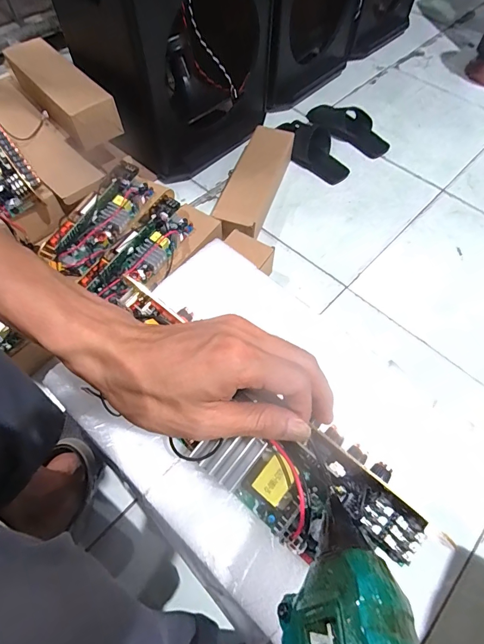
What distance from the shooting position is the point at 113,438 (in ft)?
0.942

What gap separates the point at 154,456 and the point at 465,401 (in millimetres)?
569

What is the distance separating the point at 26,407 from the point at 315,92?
1.110 meters

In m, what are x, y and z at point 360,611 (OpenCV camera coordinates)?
(0.049, 0.120, 0.153)

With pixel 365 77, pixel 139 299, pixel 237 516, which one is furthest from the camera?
pixel 365 77

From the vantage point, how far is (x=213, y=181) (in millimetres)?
895

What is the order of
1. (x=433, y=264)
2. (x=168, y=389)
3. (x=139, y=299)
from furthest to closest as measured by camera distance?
(x=433, y=264) → (x=139, y=299) → (x=168, y=389)

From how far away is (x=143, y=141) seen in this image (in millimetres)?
871

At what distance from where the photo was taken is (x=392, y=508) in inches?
8.79

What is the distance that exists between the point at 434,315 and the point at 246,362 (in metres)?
0.645

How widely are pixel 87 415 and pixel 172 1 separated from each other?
0.731 m

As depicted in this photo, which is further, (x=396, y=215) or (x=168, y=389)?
(x=396, y=215)

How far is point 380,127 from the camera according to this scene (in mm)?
979

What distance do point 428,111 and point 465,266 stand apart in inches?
21.79

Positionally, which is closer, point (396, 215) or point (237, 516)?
point (237, 516)

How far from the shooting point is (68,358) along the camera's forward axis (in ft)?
0.679

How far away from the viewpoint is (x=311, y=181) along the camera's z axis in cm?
90.0

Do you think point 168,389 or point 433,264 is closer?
point 168,389

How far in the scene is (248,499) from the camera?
0.264 meters

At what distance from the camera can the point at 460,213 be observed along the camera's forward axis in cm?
85.4

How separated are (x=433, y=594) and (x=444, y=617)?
28 mm

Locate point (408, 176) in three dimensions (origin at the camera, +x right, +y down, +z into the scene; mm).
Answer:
(413, -363, 918)

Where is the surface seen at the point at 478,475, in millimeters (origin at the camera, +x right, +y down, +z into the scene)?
(371, 242, 579)
